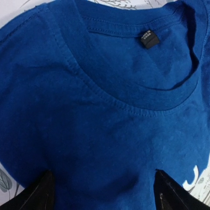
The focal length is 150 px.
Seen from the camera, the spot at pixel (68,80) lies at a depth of 10 cm.
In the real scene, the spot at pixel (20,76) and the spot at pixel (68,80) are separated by 3 cm, point to point.
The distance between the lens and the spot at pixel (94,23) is 11 cm.
